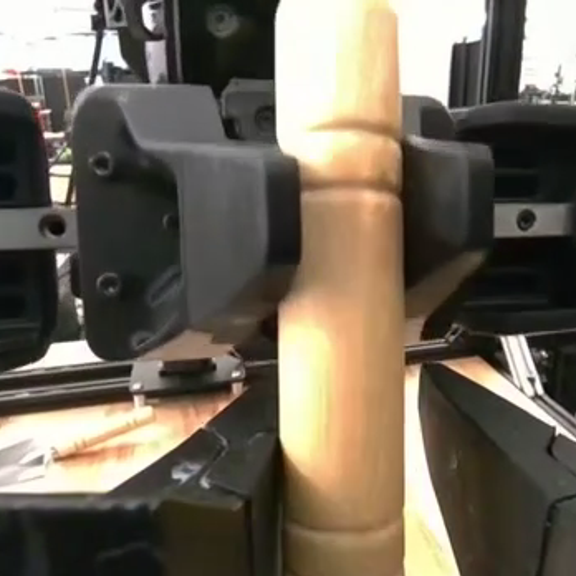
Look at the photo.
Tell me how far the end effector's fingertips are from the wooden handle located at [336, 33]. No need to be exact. Distance is 7 centimeters.
